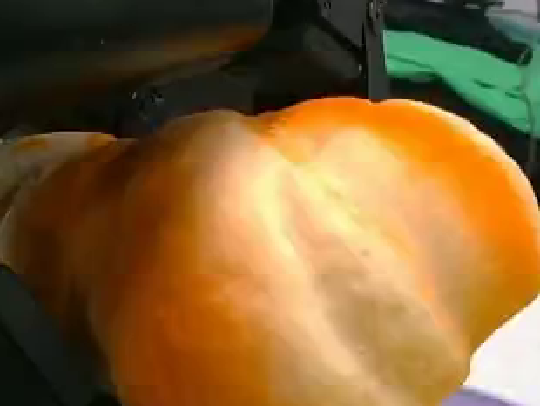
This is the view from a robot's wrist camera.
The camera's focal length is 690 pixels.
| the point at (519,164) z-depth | 0.677 metres. |
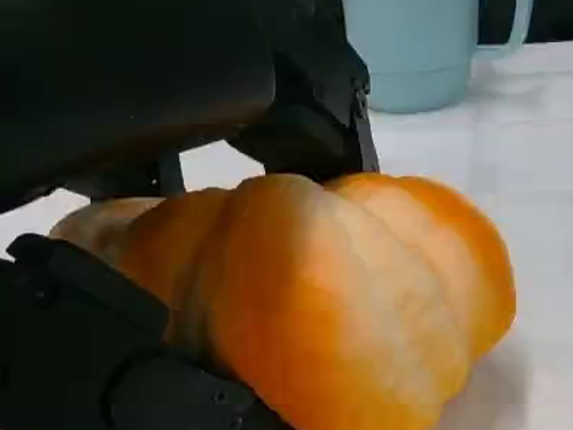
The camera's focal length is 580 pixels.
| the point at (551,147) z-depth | 0.267 metres. |
